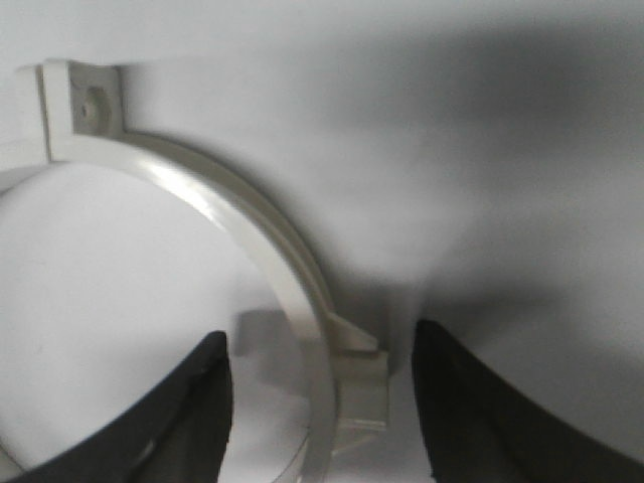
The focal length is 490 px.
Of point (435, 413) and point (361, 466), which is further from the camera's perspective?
point (361, 466)

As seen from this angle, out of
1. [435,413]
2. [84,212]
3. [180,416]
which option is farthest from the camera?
[84,212]

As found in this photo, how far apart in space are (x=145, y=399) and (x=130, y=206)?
59 mm

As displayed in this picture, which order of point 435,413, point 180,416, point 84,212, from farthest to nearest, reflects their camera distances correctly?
point 84,212 > point 435,413 > point 180,416

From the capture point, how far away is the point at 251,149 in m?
0.12

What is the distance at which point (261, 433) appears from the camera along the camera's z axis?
13.5 cm

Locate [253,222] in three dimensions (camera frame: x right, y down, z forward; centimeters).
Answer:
(-1.4, -0.1, 10.4)

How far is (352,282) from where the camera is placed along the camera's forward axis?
12.3cm

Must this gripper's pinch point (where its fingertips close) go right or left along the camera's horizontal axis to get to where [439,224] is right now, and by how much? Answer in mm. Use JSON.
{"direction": "right", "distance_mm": 25}

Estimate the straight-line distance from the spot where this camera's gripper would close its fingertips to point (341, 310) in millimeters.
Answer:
15

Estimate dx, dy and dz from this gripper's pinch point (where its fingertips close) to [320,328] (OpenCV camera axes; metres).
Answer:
(-0.003, -0.010, -0.009)

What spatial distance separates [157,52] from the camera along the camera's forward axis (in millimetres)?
118

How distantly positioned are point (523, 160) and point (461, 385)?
5.5 cm

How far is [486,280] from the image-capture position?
4.65 inches

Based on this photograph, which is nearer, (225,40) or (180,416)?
(180,416)

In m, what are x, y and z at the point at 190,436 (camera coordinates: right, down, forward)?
(-0.021, 0.034, 0.082)

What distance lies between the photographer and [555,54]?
107 mm

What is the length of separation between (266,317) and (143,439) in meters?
0.06

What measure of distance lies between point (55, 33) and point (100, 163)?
0.04m

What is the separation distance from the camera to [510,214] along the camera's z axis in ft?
0.38

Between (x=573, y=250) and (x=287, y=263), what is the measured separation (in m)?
0.07

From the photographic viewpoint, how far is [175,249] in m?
0.13

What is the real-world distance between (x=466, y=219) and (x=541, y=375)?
0.04 m

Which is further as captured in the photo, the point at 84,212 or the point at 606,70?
the point at 84,212

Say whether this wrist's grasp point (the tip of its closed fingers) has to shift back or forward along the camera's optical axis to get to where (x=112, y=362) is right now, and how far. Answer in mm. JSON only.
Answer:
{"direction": "forward", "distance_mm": 21}

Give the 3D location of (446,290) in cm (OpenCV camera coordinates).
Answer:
(3.1, 1.5, 12.0)

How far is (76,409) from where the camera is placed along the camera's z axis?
0.14m
